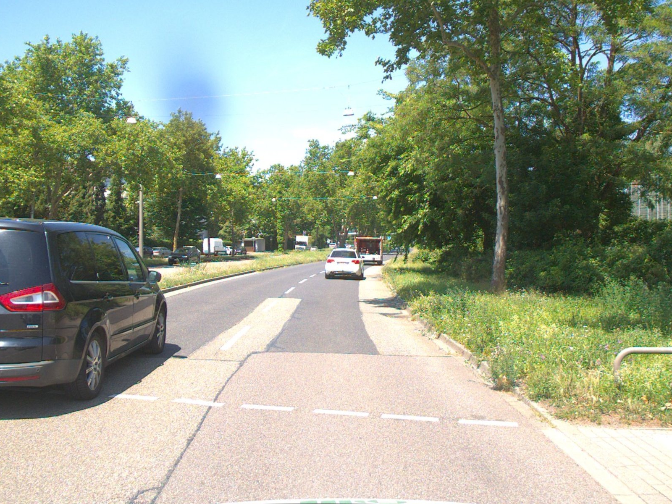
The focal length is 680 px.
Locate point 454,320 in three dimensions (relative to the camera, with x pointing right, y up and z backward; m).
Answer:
(1.92, -1.06, -11.10)

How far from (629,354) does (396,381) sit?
2574mm

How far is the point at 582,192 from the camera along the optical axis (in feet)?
69.6

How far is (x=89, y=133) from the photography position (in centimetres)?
4553

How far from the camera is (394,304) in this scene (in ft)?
58.0

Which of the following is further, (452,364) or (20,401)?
(452,364)

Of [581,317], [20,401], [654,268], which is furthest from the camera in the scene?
[654,268]

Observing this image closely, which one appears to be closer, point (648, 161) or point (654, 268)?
point (654, 268)

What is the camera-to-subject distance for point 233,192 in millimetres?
74770

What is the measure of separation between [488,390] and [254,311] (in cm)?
878

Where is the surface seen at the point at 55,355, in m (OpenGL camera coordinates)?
(-2.32, -0.82, -5.56)

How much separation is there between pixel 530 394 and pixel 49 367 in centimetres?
451

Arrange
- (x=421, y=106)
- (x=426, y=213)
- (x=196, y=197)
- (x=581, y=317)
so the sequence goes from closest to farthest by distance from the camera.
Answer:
(x=581, y=317) < (x=421, y=106) < (x=426, y=213) < (x=196, y=197)

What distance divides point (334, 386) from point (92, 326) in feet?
8.22

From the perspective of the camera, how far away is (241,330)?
1168 centimetres

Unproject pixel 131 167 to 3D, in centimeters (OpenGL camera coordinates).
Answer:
(-1402, 549, -4601)

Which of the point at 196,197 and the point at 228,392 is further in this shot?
the point at 196,197

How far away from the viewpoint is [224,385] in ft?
22.8

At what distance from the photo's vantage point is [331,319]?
13.6m

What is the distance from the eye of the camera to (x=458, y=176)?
81.8 ft

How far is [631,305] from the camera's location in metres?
13.1

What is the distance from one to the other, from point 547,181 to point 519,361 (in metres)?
15.0

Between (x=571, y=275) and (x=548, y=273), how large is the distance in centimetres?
135
